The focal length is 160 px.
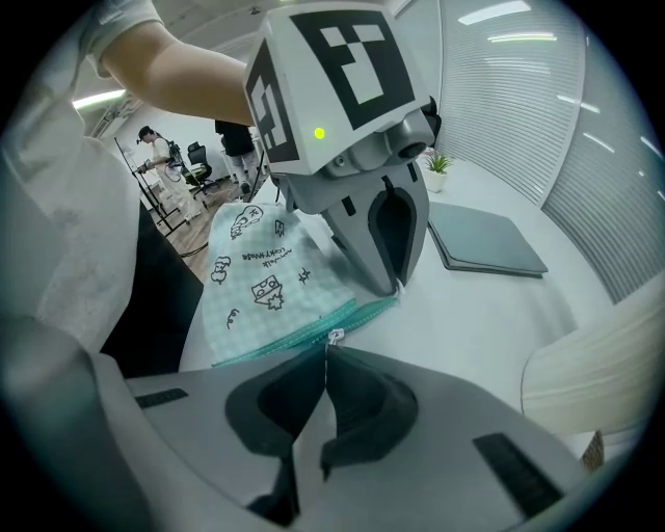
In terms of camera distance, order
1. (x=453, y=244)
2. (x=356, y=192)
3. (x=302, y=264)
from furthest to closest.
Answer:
1. (x=453, y=244)
2. (x=302, y=264)
3. (x=356, y=192)

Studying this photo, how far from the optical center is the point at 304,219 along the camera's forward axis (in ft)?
0.81

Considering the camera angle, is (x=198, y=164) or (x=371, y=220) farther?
(x=198, y=164)

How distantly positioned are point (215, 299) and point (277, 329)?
0.191 ft

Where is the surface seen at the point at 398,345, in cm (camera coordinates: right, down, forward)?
(5.7, 6.7, 11.8)

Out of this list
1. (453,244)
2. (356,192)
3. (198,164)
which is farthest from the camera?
(198,164)

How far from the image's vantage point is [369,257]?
0.12 metres

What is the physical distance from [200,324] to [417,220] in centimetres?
24.8

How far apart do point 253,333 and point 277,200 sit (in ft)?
0.92

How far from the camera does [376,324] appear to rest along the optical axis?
0.13 metres

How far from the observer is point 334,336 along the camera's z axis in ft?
0.39

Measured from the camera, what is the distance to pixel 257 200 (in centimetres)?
32.2

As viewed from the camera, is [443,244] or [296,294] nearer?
[296,294]

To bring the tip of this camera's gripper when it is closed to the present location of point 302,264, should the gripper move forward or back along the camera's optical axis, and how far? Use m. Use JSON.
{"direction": "forward", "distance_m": 0.035}

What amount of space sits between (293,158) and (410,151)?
0.242ft

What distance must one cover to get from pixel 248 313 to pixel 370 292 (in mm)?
112

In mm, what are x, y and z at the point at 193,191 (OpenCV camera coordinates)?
(-2418, -1313, 2103)

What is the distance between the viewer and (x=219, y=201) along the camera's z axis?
2.01 meters

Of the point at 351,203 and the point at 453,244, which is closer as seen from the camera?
the point at 351,203

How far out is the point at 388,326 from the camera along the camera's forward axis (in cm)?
12.9

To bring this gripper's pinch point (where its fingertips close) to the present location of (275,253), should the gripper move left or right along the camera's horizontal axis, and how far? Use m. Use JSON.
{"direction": "left", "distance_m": 0.046}

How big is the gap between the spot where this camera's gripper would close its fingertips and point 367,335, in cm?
4.4

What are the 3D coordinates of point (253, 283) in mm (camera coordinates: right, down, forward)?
(-65, 15, 123)

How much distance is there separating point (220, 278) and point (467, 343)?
0.22 meters

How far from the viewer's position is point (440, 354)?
10.7cm

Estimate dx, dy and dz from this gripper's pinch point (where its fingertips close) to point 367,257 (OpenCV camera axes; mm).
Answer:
(35, -60, 10)

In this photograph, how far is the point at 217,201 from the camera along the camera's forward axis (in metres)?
2.03
